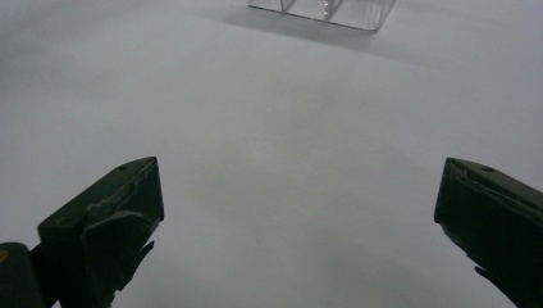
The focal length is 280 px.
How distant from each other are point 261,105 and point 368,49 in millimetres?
94

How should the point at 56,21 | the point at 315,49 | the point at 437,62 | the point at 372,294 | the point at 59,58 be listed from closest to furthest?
1. the point at 372,294
2. the point at 437,62
3. the point at 315,49
4. the point at 59,58
5. the point at 56,21

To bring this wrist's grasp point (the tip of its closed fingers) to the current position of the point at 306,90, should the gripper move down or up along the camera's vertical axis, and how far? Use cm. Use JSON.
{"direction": "up", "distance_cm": 5.3}

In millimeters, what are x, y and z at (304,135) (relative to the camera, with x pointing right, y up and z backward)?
(22, 12, -189)

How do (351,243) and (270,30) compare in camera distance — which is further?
(270,30)

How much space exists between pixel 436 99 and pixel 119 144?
0.753ft

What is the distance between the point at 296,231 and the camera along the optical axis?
0.160m

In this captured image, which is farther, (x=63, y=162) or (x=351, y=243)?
(x=63, y=162)

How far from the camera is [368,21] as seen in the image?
0.215 m

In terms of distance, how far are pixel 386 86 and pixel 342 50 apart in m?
0.048

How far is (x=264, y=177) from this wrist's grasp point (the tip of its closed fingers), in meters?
0.069

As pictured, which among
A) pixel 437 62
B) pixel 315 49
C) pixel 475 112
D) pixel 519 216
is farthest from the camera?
pixel 315 49

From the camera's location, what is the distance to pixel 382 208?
0.158 m

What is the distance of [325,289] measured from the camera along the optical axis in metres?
0.144

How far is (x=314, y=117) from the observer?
0.194m

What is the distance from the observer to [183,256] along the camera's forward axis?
165 mm

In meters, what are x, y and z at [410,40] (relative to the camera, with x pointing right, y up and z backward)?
(0.107, 0.087, -0.212)

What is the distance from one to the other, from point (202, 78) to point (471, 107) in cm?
19.5

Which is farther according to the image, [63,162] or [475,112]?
[63,162]

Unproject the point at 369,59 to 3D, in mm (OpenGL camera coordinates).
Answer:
(74, 71, -210)

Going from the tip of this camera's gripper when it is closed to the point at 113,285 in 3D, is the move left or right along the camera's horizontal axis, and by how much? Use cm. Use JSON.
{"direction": "left", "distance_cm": 4.6}

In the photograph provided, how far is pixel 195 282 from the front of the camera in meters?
0.156

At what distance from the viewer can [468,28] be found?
20.8 cm

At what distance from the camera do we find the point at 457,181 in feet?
0.258

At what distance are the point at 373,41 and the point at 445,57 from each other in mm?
52

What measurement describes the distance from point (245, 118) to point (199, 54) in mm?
87

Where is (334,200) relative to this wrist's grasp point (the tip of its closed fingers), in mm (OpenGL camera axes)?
(29, -21, -52)
